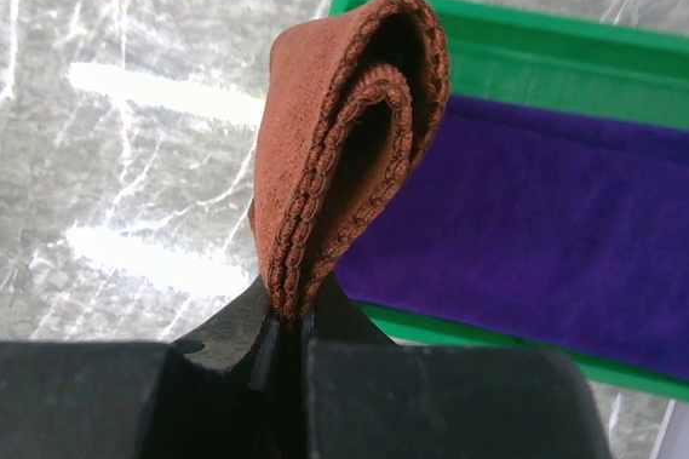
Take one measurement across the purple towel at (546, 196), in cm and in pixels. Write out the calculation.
Physical span ~ 16.6 cm
Edge pixels: (514, 333), (566, 114)
Span in pixels = sqrt((566 - 514)**2 + (333 - 114)**2) = 225 px
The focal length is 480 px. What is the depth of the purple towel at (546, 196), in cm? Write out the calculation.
Depth = focal length * physical span / span in pixels = 480 * 16.6 / 225 = 35.4 cm
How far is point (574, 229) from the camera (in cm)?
34.1
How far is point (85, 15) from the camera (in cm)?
42.1
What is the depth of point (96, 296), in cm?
44.8
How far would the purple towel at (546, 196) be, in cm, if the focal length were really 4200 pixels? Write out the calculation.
Depth = focal length * physical span / span in pixels = 4200 * 16.6 / 225 = 309.9 cm
